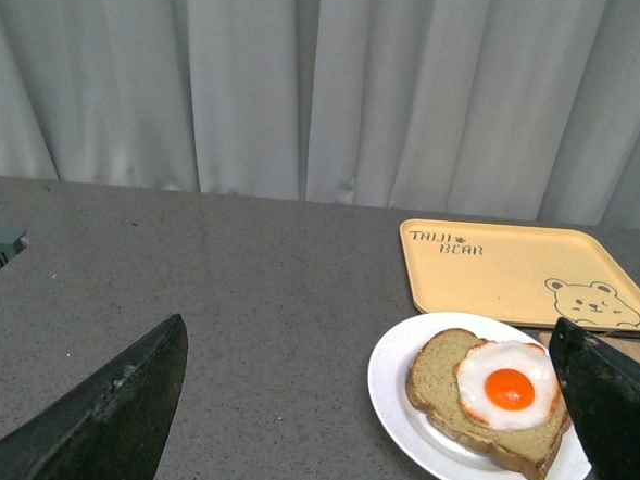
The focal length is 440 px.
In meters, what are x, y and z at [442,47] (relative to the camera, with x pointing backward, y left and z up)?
(-0.592, -0.168, 0.263)

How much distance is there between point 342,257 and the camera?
2.030 ft

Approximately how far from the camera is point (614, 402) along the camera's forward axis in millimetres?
77

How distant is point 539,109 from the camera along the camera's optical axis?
63.8 cm

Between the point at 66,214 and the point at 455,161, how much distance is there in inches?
24.50

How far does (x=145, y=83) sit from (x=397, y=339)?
1.732 feet

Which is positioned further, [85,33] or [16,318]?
[85,33]

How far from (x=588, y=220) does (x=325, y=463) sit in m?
0.635

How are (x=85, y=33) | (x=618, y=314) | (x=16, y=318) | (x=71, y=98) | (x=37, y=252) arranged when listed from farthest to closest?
(x=71, y=98), (x=85, y=33), (x=37, y=252), (x=618, y=314), (x=16, y=318)

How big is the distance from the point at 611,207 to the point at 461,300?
394mm

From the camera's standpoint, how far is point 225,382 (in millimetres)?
422

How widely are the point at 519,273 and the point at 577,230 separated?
19.9 centimetres

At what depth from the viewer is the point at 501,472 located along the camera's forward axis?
13.30 inches

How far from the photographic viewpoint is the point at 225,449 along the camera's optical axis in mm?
362

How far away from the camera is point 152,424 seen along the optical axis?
82 mm

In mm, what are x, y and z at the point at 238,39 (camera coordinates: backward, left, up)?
(-617, 115, 283)

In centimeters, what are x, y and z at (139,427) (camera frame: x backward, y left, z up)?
(-7.7, 3.2, -3.4)

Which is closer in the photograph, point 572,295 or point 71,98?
point 572,295

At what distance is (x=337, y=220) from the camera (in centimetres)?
70.7

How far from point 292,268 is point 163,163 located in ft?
1.076

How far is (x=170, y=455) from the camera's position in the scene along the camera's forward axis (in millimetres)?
356

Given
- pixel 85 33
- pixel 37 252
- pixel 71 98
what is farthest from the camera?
pixel 71 98
